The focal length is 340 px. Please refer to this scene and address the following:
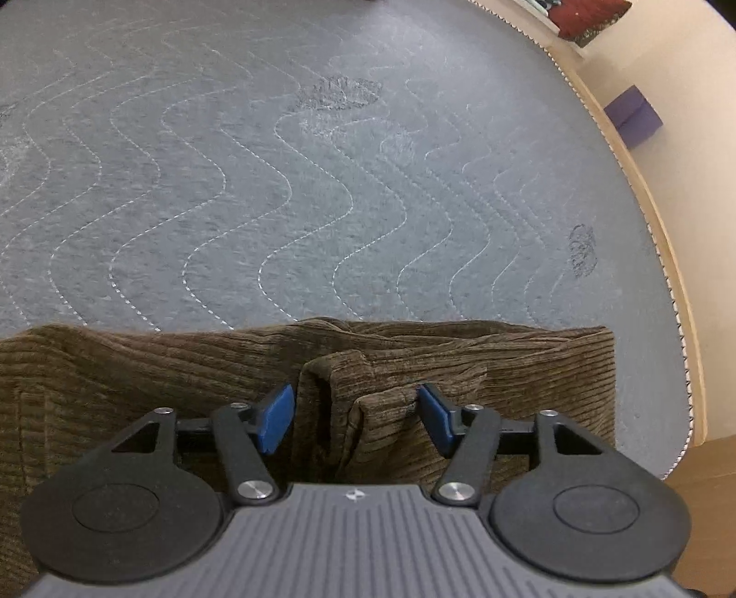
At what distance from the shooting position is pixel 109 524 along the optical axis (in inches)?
1.63

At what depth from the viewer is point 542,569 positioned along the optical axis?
40 mm

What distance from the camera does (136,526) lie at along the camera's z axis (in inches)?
1.71

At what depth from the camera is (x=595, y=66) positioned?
86.5cm

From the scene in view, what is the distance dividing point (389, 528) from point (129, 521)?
0.05m

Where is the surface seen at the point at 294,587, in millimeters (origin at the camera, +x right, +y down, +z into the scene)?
(-11, 43, 40)

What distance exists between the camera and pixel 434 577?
42 millimetres

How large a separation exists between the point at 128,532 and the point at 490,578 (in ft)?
0.21

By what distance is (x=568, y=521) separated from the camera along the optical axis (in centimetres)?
4.8

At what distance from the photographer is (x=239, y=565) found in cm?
4.2

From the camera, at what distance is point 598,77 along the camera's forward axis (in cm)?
86.9

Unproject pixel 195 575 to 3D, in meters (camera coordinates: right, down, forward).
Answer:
(-0.027, 0.043, 0.038)

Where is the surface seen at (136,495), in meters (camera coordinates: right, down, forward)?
(-0.047, 0.038, 0.052)

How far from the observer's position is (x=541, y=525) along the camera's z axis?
1.91 inches
